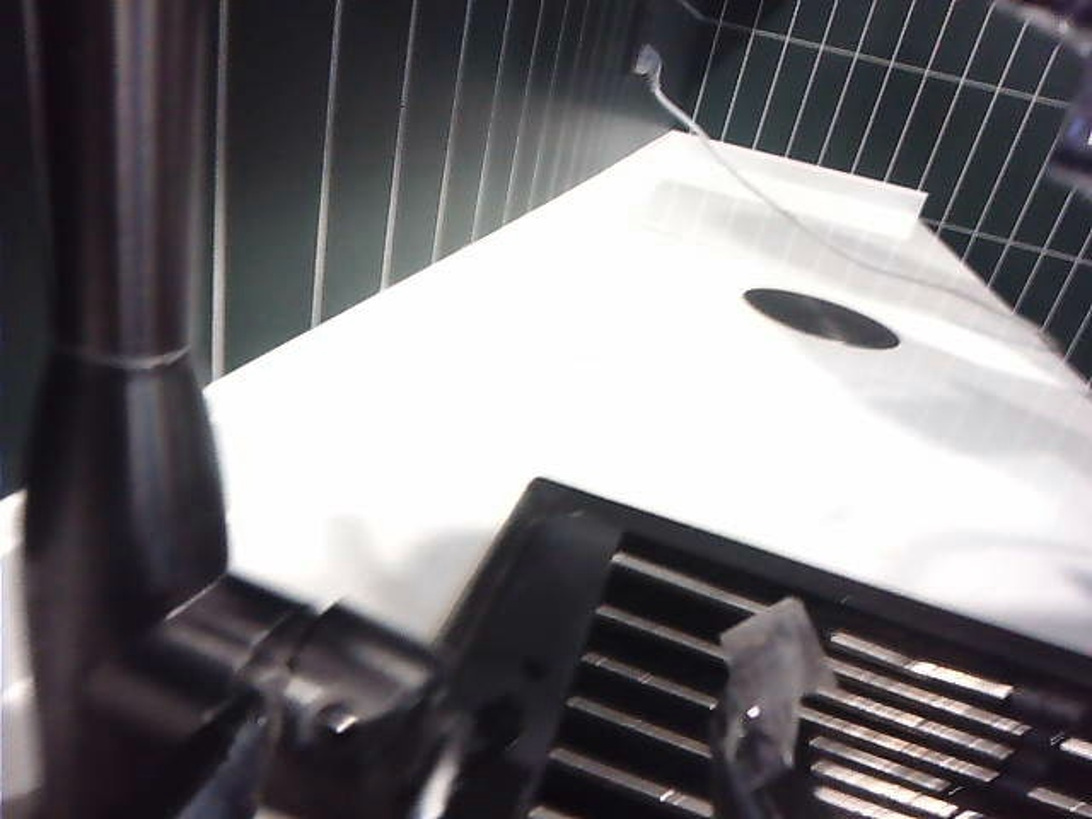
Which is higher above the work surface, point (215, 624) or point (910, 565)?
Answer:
Point (215, 624)
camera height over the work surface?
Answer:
22 centimetres
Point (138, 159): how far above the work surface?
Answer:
18 centimetres
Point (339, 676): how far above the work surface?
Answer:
9 centimetres
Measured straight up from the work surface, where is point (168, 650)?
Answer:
9 centimetres
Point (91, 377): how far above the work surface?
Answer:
14 centimetres
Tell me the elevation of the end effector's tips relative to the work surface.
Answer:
14 centimetres
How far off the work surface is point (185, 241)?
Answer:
17 centimetres
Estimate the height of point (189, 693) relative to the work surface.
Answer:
8 centimetres
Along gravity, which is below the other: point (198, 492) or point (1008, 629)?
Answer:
Point (1008, 629)
